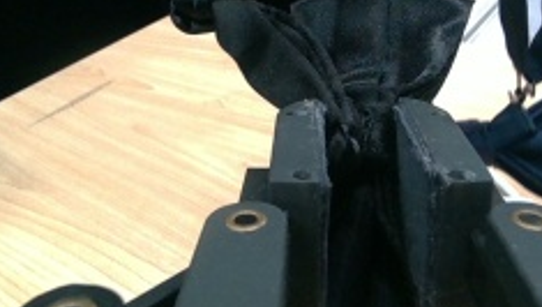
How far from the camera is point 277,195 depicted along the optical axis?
77mm

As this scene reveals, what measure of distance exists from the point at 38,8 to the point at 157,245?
1006 millimetres

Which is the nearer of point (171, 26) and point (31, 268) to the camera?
point (31, 268)

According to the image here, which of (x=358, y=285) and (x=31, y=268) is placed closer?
(x=358, y=285)

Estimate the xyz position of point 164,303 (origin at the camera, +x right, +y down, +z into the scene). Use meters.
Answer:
(-0.014, 0.021, 0.073)

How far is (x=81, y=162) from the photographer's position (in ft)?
1.296

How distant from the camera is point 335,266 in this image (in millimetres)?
95

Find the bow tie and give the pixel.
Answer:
(351, 33)

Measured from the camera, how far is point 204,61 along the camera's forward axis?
19.95 inches

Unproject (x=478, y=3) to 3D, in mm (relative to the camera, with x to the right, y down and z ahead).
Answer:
(933, -673, 2131)

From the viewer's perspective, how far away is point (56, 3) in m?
1.166

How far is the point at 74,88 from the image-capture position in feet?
1.639

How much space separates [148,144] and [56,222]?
90mm

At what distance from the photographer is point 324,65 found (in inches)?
4.48

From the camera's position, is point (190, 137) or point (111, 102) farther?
point (111, 102)

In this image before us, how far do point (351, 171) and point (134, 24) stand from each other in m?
1.357

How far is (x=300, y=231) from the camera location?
0.078 metres
